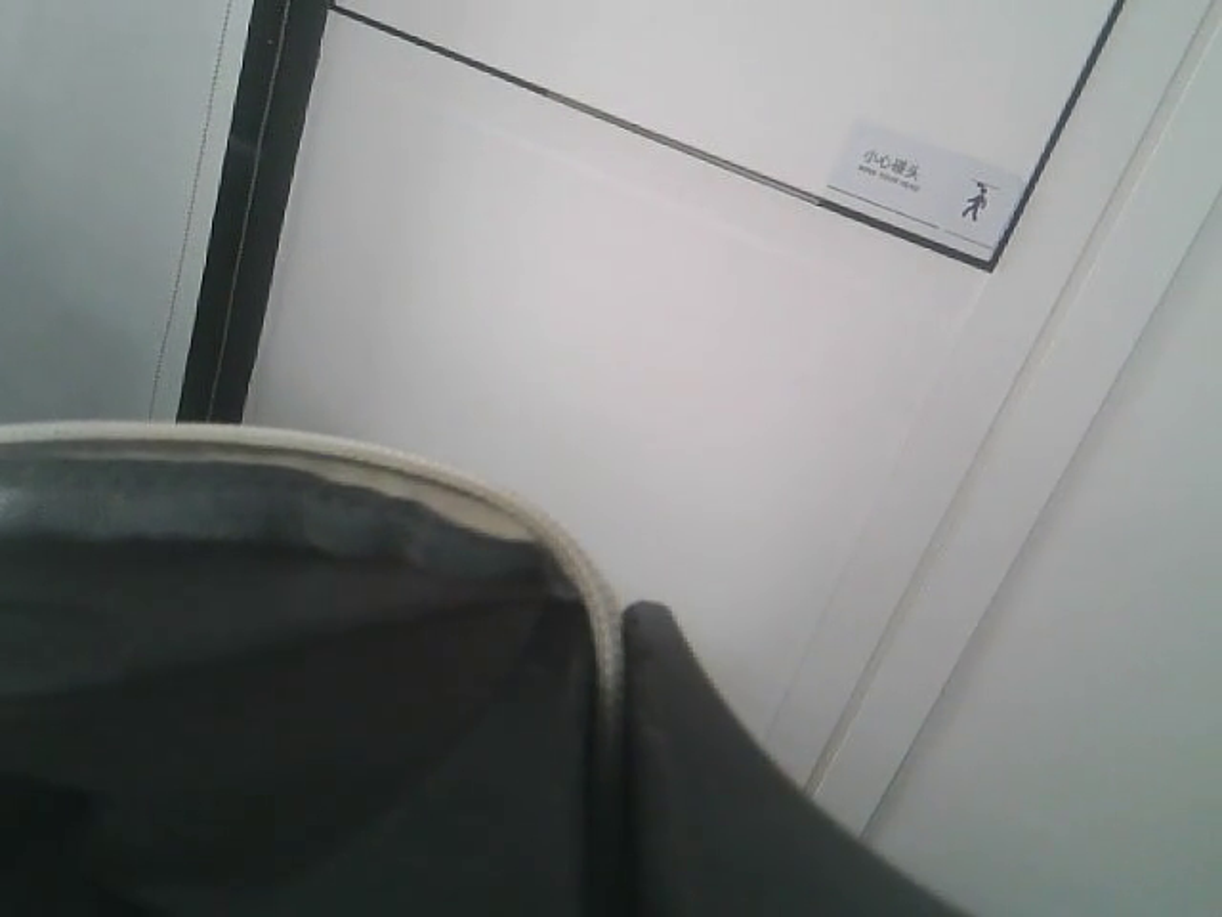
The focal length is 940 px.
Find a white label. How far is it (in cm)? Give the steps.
Pixel: (951, 199)
Edges: (840, 155), (1009, 221)
Size in pixels = √((1009 - 840)² + (221 - 155)²) = 181 px
True size ≈ 13.5 cm
Depth = focal length · true size / size in pixels = 940 · 13.5 / 181 = 70.1 cm
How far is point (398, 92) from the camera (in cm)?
85.4
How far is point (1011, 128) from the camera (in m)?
0.695
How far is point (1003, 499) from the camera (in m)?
0.762
